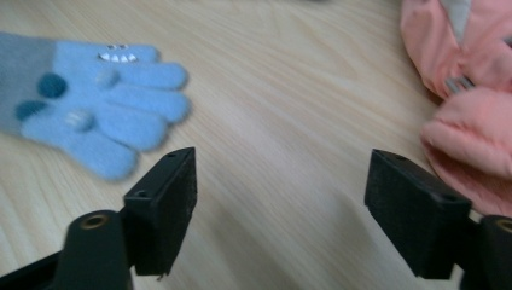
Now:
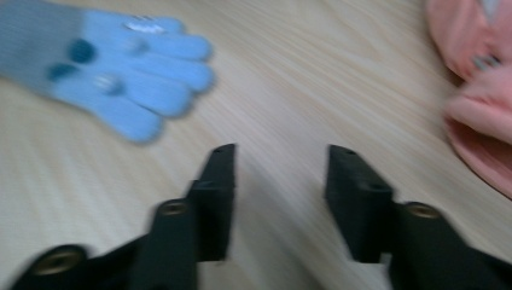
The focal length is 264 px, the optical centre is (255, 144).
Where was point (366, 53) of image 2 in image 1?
[343, 73]
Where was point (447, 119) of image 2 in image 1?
[423, 141]
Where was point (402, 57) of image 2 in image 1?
[380, 75]
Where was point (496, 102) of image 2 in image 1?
[469, 128]
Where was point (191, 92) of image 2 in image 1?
[166, 123]
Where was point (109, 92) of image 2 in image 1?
[80, 129]
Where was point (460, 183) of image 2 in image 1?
hidden
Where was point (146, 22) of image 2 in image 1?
[120, 51]
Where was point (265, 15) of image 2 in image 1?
[241, 37]
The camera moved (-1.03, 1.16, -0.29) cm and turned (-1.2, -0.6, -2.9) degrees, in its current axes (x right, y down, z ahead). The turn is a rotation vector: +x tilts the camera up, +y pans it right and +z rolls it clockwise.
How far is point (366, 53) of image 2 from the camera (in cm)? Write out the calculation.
Same point in image 1: (343, 73)
Lens distortion: small
Corrected for the turn = (343, 73) rotated by (1.2, 0.6, 2.9) degrees = (350, 71)
Shift in y = 71 − 53 = 18 px
Pixels from centre = 71 − 144 = -73 px
Depth = (focal length × move down − pixels from centre × move ahead) ÷ shift = (264 × 1.16 − (-73) × (-0.29)) ÷ 18 = (306.24 − 21.17) ÷ 18 = 285.07 ÷ 18 = 15.8 cm
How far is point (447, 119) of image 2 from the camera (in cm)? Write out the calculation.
Same point in image 1: (423, 141)
Lens distortion: small
Corrected for the turn = (423, 141) rotated by (1.2, 0.6, 2.9) degrees = (427, 144)
Shift in y = 144 − 119 = 25 px
Pixels from centre = 144 − 144 = 0 px
Depth = (focal length × move down − pixels from centre × move ahead) ÷ shift = (264 × 1.16 − 0 × (-0.29)) ÷ 25 = (306.24 − 0) ÷ 25 = 306.24 ÷ 25 = 12.2 cm
